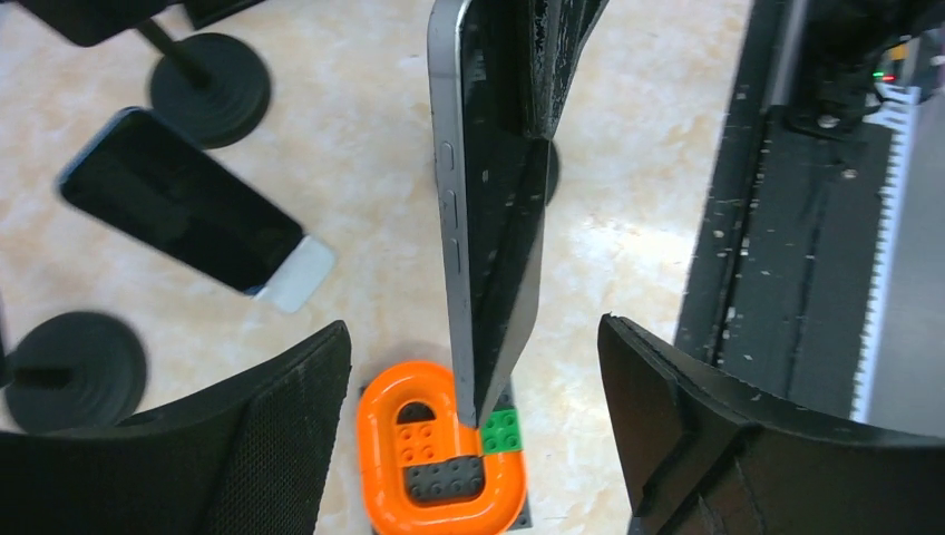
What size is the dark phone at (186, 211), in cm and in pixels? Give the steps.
True size ≈ 14.2 cm
Opposite edges: (90, 144), (273, 272)
Apparent size = √((273 - 90)² + (272 - 144)²) = 223 px
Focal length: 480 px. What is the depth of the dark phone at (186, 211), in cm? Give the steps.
Depth = focal length × true size / apparent size = 480 × 14.2 / 223 = 30.6 cm
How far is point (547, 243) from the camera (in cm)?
43.3
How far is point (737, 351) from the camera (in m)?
0.415
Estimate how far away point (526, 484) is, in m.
0.371
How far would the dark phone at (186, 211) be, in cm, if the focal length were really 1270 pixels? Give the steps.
Depth = focal length × true size / apparent size = 1270 × 14.2 / 223 = 80.9 cm
